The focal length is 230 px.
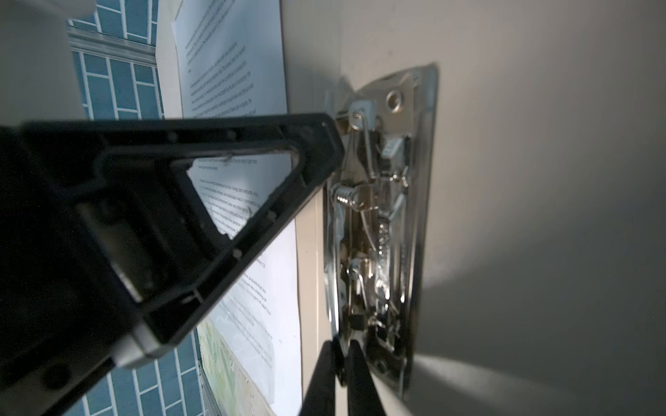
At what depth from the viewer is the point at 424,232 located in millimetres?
72

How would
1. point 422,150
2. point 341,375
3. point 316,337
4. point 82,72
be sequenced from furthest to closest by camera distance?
1. point 82,72
2. point 316,337
3. point 341,375
4. point 422,150

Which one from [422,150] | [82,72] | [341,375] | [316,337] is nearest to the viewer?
[422,150]

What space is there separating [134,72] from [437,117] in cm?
78.1

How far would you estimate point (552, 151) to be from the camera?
1.73 inches

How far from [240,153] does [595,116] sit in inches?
3.40

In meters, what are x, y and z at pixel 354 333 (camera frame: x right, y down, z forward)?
(0.009, 0.048, 0.094)

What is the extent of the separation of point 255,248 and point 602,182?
0.272 feet

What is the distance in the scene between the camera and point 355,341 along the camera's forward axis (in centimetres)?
8.8

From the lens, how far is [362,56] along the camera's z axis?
0.076 meters

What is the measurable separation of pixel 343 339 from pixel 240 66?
6.25 inches

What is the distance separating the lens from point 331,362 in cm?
7.8

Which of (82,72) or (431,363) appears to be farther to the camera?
(82,72)

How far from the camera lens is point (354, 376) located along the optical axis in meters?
0.071

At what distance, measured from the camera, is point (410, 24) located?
0.062 metres

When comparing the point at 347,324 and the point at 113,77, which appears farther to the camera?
the point at 113,77

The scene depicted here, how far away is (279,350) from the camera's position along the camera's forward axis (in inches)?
6.44

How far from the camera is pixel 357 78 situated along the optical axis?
0.079 meters

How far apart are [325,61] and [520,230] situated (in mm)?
82

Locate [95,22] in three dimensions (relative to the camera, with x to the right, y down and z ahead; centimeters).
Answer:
(-48.5, -35.4, 50.7)

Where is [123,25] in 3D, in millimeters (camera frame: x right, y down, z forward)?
(-442, -361, 523)

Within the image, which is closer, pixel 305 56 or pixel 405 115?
pixel 405 115

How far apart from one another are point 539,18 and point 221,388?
0.532 metres
